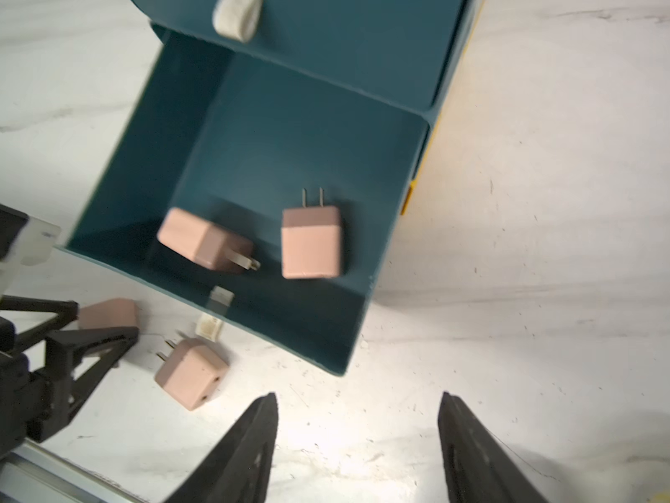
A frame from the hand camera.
<question>In the image from the wrist camera, what shift lines the gripper up on the plug at pixel (310, 226)?
(A) 35 mm right, then 17 mm up
(B) 35 mm left, then 17 mm up</question>
<answer>(B)</answer>
<question>remaining end effector advance to the plug at pixel (310, 226)?
(A) 116 mm
(B) 48 mm
(C) 180 mm
(D) 75 mm</question>
<answer>(A)</answer>
